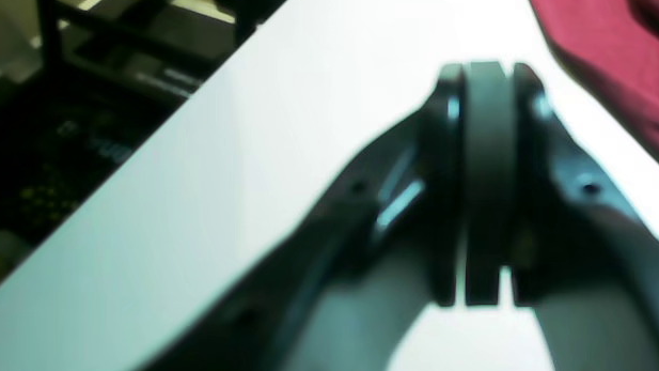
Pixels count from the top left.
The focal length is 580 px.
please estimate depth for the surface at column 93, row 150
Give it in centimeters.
approx. 103.8 centimeters
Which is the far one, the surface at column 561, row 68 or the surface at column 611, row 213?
the surface at column 561, row 68
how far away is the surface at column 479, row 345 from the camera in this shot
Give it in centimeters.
approx. 24.4 centimeters
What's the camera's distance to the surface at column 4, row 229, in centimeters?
approx. 98.1 centimeters
